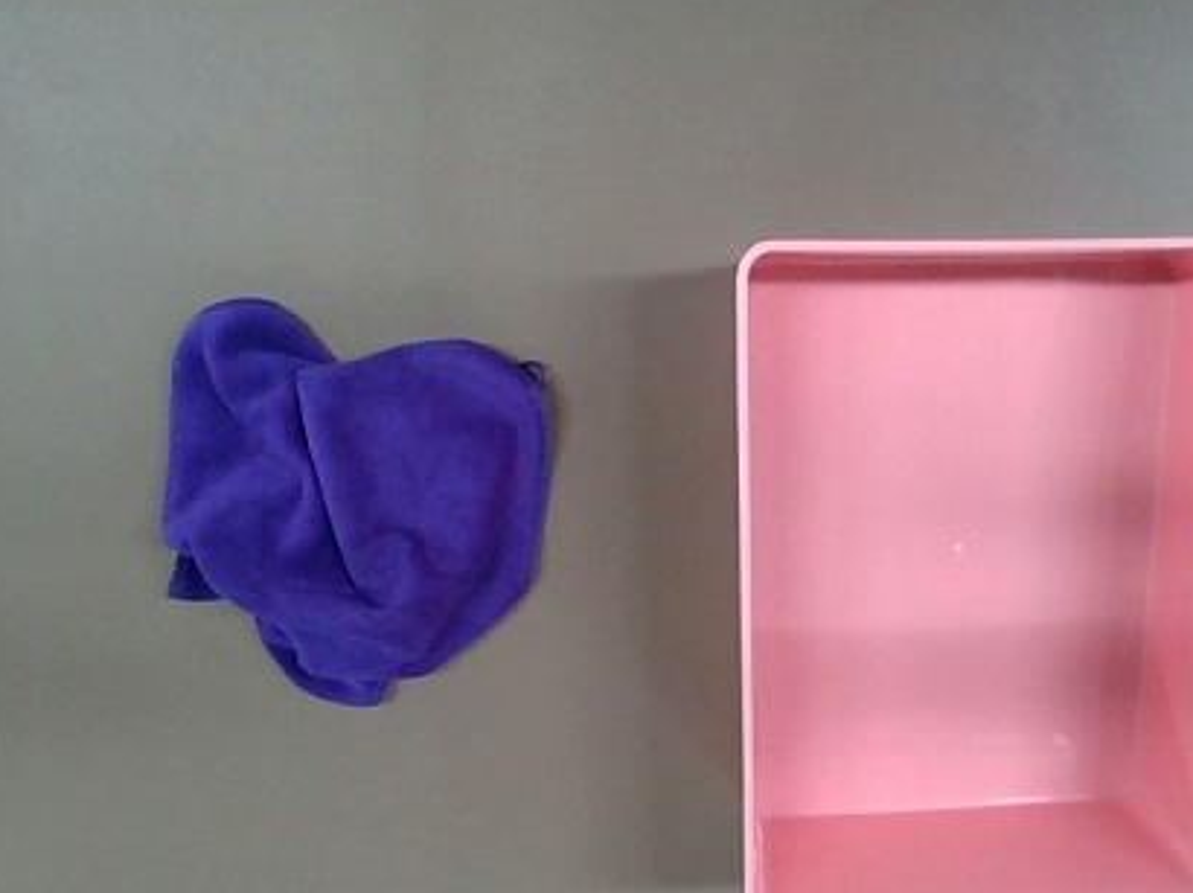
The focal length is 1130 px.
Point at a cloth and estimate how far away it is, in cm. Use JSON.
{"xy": [356, 501], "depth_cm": 54.3}
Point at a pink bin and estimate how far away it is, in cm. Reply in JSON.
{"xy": [1014, 443], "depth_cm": 58.2}
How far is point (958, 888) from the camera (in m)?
0.56
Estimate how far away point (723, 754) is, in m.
0.62
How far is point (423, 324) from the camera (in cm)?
54.9
